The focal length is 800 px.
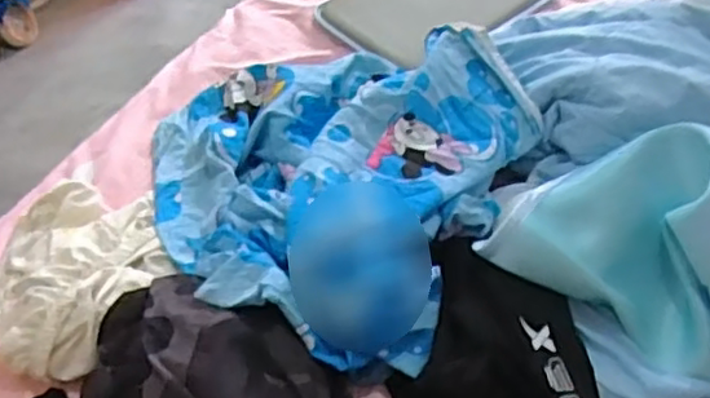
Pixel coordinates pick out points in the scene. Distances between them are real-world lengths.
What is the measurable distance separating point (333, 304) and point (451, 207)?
0.18m

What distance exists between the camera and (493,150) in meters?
0.94

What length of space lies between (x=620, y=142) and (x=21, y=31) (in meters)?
1.67

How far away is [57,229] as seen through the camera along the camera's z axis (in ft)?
3.05

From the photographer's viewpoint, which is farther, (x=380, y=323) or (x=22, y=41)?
(x=22, y=41)

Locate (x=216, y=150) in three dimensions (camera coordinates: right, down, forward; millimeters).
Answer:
(-169, -59, 998)

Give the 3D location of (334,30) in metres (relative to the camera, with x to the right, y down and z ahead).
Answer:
(-0.031, -0.264, 1.262)

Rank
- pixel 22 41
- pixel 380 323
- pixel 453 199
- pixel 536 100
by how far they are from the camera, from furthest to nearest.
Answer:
pixel 22 41, pixel 536 100, pixel 453 199, pixel 380 323

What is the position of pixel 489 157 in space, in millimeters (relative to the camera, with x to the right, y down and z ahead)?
(159, -50, 934)

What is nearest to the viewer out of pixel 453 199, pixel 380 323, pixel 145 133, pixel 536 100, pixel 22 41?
pixel 380 323

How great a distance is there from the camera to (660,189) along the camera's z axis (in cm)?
91.6

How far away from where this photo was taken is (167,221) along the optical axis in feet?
3.09

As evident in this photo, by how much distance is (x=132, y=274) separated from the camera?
0.88 metres

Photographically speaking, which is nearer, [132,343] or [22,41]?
[132,343]

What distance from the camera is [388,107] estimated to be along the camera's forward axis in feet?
3.26

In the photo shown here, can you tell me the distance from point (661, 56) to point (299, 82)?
0.48 meters

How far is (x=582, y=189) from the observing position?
35.09 inches

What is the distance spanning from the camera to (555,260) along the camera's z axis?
84.1 centimetres

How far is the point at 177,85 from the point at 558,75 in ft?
1.82

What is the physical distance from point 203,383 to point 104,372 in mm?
104

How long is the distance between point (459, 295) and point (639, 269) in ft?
0.74

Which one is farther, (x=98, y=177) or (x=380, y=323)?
(x=98, y=177)

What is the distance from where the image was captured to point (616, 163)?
2.960 ft
